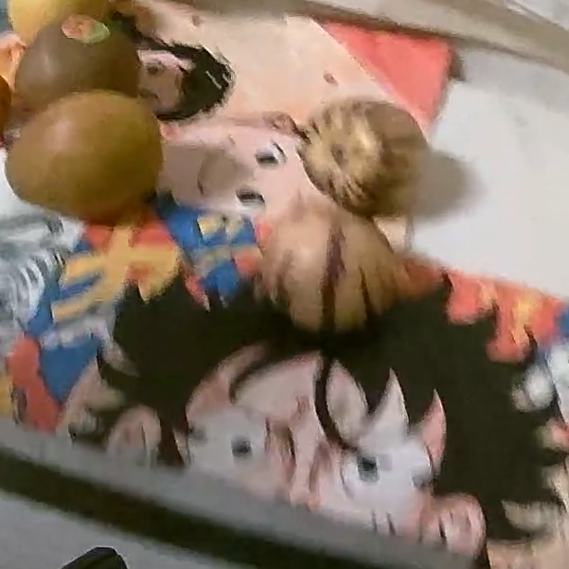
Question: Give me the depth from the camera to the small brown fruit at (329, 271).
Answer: About 24.7 centimetres from the camera.

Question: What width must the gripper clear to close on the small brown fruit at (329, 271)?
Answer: Approximately 4.7 centimetres.

